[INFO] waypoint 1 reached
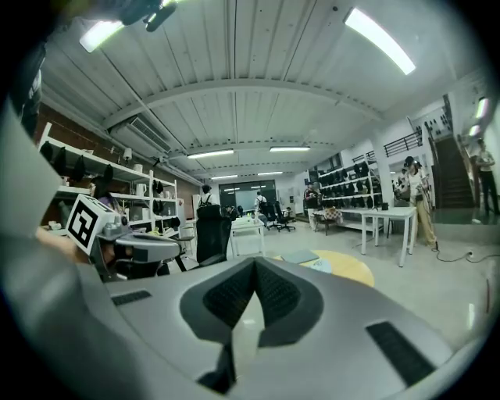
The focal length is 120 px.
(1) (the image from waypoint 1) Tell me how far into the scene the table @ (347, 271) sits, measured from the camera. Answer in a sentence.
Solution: The range from the camera to the table @ (347, 271) is 0.46 m.
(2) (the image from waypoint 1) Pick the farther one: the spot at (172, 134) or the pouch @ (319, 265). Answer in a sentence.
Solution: Given the spot at (172, 134) and the pouch @ (319, 265), the farther one from the lens is the spot at (172, 134).
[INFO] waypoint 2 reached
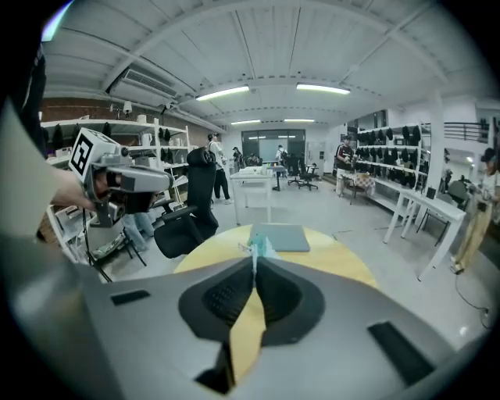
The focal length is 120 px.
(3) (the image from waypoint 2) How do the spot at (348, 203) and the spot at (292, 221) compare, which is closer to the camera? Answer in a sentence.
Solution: Looking at the spot at (348, 203) and the spot at (292, 221), what sits nearer the lens is the spot at (292, 221).
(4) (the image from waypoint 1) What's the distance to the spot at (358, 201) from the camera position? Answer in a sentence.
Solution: The distance from the camera to the spot at (358, 201) is 2.64 m.
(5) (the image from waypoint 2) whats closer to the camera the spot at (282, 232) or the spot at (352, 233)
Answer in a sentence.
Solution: Between the spot at (282, 232) and the spot at (352, 233), the one closer to the camera is the spot at (282, 232).
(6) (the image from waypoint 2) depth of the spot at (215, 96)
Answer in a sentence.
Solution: In camera coordinates, the spot at (215, 96) has a depth of 2.69 m.
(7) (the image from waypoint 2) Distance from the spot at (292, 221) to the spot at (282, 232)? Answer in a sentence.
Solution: The straight-line distance between the spot at (282, 232) and the spot at (292, 221) is 1.62 m.
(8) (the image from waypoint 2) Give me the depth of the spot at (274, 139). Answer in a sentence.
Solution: From where the picture was taken, the spot at (274, 139) is about 4.98 m away.
